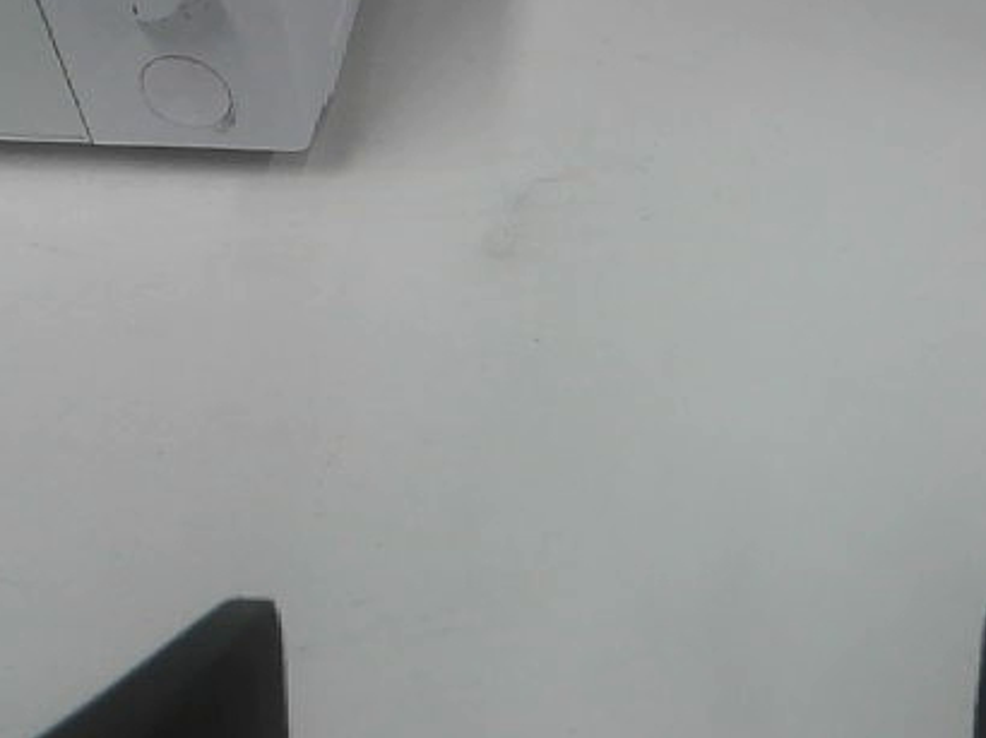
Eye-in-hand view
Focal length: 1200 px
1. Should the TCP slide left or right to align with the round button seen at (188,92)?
Left
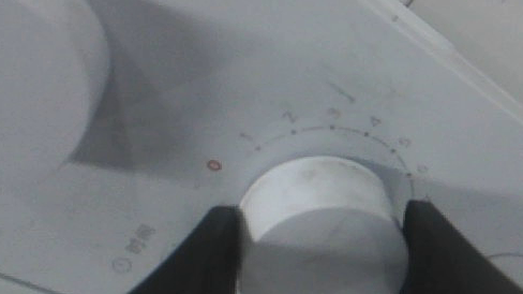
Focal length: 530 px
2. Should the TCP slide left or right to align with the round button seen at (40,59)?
Left
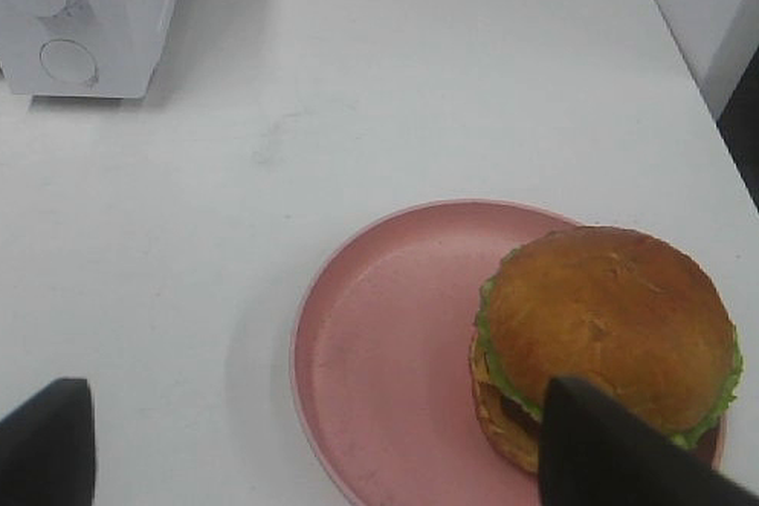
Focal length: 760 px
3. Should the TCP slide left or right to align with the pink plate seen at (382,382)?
Right
